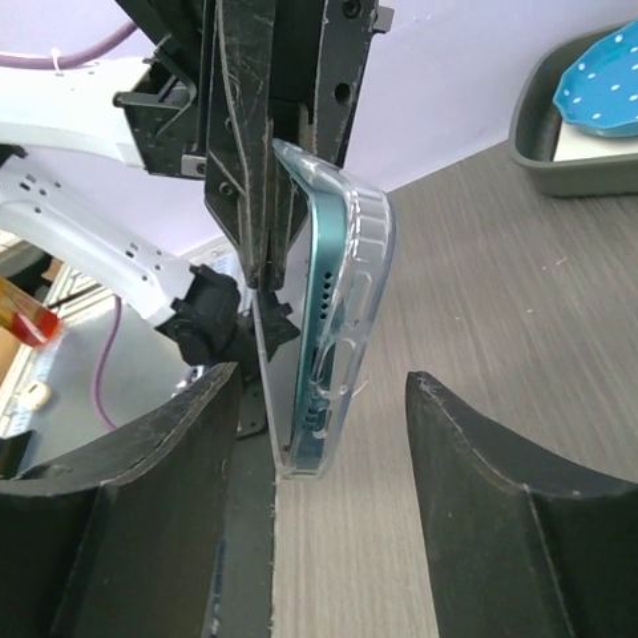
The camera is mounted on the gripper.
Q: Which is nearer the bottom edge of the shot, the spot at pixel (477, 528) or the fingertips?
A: The spot at pixel (477, 528) is nearer the bottom of the shot than the fingertips.
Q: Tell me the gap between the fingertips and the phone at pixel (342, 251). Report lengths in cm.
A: Looks like 5.4 centimeters.
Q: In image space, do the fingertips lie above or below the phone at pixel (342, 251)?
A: In the photo, the fingertips are below the phone at pixel (342, 251).
